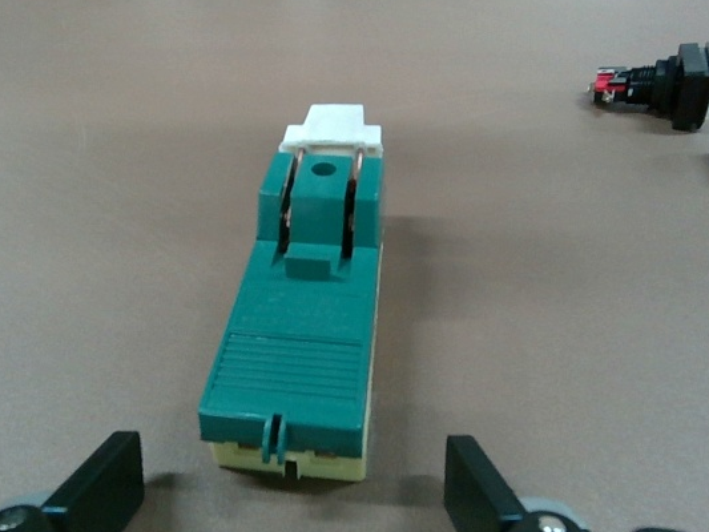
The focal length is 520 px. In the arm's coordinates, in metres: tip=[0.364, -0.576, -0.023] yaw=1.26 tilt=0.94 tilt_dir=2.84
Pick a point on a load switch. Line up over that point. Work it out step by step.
Load switch: pixel (305, 329)
Spot straight below the gripper: (296, 462)
Gap right in the picture ≈ 0.005 m
Gap up in the picture ≈ 0.020 m
Picture right, in the arm's axes = (cos(yaw), sin(yaw)) = (cos(1.26), sin(1.26)) = (0.306, 0.952)
Picture up, in the arm's axes = (-sin(yaw), cos(yaw)) = (-0.952, 0.306)
Move = gap right * picture right + gap up * picture up = 0.005 * (0.306, 0.952) + 0.020 * (-0.952, 0.306) = (-0.018, 0.011) m
Target = tip + move = (0.364, -0.576) + (-0.018, 0.011) = (0.346, -0.565) m
Distance to move = sqrt((-0.018)^2 + 0.011^2) = 0.021 m
Lined up before the move (within 0.02 m)? 0.021 >= 0.02, so no
